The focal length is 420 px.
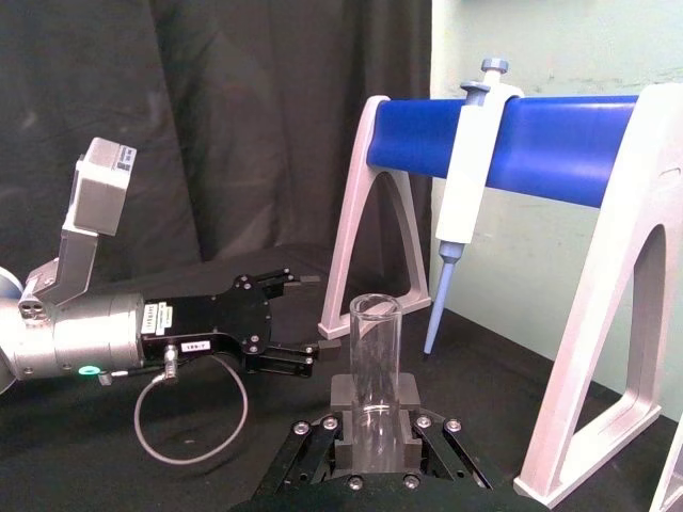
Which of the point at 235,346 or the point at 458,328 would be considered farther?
the point at 458,328

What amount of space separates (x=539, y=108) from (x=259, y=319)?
26.3 centimetres

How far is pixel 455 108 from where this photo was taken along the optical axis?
36.7cm

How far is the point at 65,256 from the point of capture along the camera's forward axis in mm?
251

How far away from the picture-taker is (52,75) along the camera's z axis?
563 millimetres

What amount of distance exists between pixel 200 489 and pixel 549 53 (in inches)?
29.42

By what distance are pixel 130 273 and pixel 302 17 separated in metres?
0.53

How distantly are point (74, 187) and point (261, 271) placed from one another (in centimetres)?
49.8

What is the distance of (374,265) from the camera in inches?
39.15

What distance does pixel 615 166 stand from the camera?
0.25 meters

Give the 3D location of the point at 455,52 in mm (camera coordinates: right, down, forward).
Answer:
(220, -392, 800)

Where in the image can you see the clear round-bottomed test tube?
[376,353]

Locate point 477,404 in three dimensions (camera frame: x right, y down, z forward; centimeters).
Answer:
(13.4, 14.5, 40.9)

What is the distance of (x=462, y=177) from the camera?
316 millimetres

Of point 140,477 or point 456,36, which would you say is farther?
point 456,36

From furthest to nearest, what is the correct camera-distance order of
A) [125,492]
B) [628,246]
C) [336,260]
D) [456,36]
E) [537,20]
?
[456,36], [537,20], [336,260], [125,492], [628,246]

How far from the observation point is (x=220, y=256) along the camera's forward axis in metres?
0.79

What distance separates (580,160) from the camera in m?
0.27
